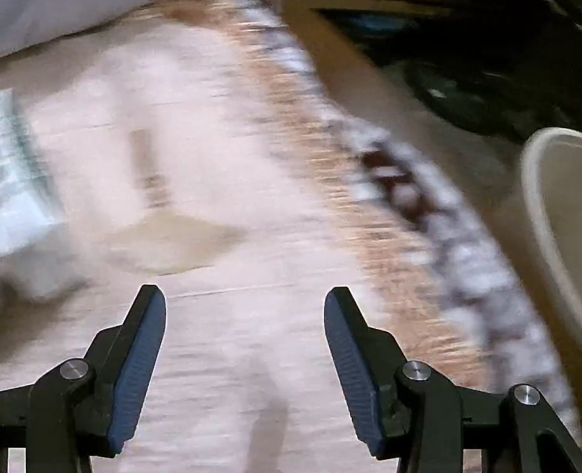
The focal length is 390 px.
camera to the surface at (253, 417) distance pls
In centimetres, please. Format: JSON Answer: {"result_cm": 14.3}
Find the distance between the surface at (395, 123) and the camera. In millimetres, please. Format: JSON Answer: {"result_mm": 273}
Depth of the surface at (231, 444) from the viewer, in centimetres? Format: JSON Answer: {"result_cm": 13.6}
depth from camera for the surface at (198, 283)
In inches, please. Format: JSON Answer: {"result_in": 7.0}
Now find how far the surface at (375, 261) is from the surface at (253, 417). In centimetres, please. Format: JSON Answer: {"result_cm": 9.3}
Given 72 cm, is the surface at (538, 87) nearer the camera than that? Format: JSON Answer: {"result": false}
